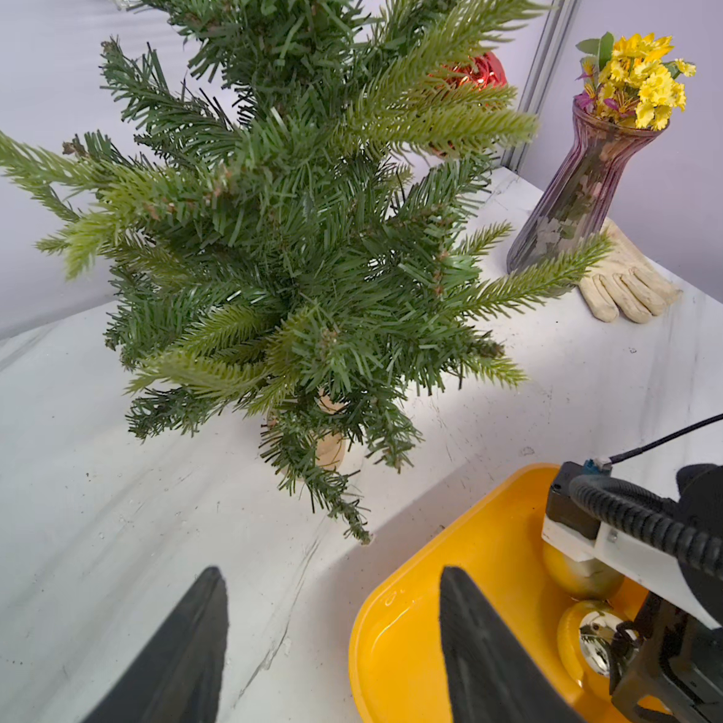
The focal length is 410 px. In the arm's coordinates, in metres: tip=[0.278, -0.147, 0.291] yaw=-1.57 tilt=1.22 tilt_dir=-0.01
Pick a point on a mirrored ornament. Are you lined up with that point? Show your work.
Mirrored ornament: at (595, 636)
Going straight down, the gripper lands at: (328, 710)
Gap right in the picture ≈ 0.190 m
Gap up in the picture ≈ 0.036 m
Picture right, in the arm's axes = (cos(yaw), sin(yaw)) = (cos(-1.57), sin(-1.57)) = (0.001, -1.000)
Picture up, in the arm's axes = (-sin(yaw), cos(yaw)) = (1.000, 0.001)
Move = gap right × picture right + gap up × picture up = 0.190 × (0.001, -1.000) + 0.036 × (1.000, 0.001) = (0.036, -0.190) m
New position = tip + move = (0.278, -0.147) + (0.036, -0.190) = (0.314, -0.337) m
Length of the move = √(0.036² + (-0.190)²) = 0.193 m
Lined up (within 0.02 m)? 0.193 ≥ 0.02, so no
